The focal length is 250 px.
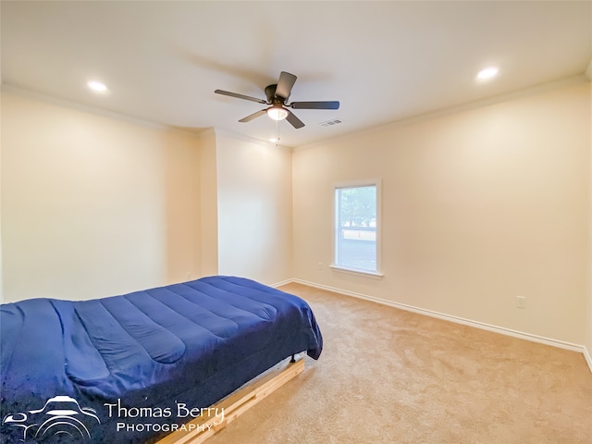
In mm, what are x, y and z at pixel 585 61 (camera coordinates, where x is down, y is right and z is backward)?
(-1445, 2602, -2291)

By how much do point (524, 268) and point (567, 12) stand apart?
237cm

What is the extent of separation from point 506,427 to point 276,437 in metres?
1.52

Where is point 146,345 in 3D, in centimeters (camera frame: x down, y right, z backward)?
(76, -91, -156)

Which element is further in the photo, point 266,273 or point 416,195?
point 266,273

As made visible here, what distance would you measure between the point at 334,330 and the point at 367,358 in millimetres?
637

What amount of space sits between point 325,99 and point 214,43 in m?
1.39

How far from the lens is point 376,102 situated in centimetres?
311

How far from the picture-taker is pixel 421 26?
1854 mm

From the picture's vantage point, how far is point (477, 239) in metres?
3.14

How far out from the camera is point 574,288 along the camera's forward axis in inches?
103

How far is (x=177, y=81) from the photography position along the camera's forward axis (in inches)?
102

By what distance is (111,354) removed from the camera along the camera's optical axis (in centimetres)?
147

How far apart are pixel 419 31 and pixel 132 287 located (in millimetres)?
4338

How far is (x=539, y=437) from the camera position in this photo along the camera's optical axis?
63.7 inches

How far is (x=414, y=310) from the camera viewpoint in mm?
3666

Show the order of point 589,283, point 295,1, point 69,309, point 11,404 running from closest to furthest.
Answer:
point 11,404 → point 295,1 → point 69,309 → point 589,283

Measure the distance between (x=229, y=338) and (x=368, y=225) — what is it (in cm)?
310

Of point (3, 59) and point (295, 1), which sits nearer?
point (295, 1)

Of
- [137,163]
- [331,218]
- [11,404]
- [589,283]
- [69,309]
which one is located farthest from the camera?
[331,218]

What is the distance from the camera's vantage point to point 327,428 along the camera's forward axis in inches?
66.3

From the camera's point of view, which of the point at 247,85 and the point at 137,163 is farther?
the point at 137,163

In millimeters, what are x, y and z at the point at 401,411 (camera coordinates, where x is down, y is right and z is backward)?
(1365, 764, -1836)
